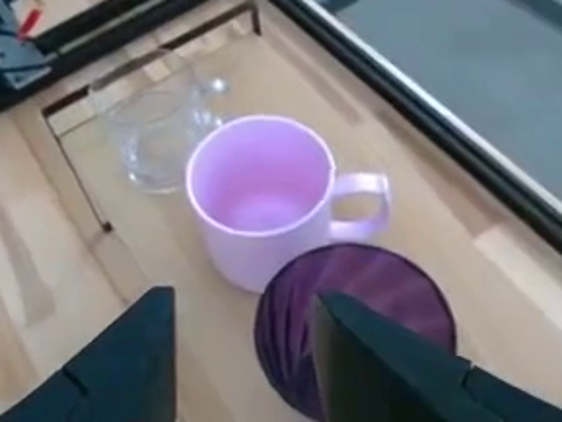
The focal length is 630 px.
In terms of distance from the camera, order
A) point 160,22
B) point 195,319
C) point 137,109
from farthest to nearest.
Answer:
1. point 160,22
2. point 195,319
3. point 137,109

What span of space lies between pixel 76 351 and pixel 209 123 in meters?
0.24

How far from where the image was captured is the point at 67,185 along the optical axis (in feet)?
2.20

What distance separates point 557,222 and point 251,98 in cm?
29.7

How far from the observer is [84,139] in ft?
1.68

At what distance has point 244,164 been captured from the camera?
1.340 ft

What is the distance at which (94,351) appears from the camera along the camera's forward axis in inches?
3.01

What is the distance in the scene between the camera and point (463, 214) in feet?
2.03

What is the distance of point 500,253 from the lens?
597mm

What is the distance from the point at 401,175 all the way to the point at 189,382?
287 millimetres

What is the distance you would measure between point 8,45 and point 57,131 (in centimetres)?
29.2

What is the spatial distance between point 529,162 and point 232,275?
1.45 metres

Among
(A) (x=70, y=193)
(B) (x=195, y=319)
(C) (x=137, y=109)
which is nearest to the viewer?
(C) (x=137, y=109)

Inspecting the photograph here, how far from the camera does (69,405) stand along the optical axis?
6.3 centimetres

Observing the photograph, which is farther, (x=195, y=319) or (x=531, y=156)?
(x=531, y=156)

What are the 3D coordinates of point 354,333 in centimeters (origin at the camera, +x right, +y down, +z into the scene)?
(1.0, 1.7, 8.9)

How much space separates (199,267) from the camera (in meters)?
0.60

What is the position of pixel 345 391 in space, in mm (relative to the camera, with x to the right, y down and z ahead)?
(9, 26, 93)

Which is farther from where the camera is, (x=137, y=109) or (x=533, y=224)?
(x=533, y=224)

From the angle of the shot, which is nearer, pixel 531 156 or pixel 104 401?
pixel 104 401

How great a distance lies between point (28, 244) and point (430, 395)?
62.5 centimetres

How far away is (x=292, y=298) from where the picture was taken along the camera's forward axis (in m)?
0.30

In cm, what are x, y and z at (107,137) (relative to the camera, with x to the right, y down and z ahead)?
(-14.4, -6.1, 51.2)
